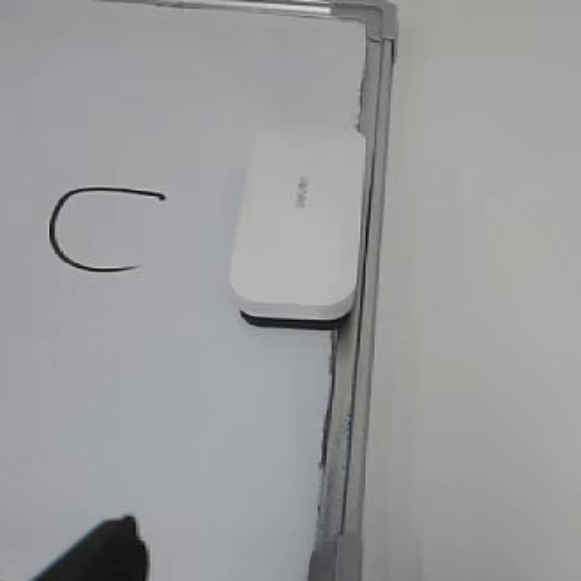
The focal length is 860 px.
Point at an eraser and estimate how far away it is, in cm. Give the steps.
Position in the image: (301, 221)
Edge pixels: (239, 216), (362, 226)
Size in the image = sqrt((362 - 239)**2 + (226 - 216)**2) = 123 px
True size ~ 6.2 cm
Distance = focal length * true size / size in the image = 860 * 6.2 / 123 = 43.3 cm
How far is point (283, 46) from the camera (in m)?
0.567
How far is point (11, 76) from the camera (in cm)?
53.6
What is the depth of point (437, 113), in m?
0.538
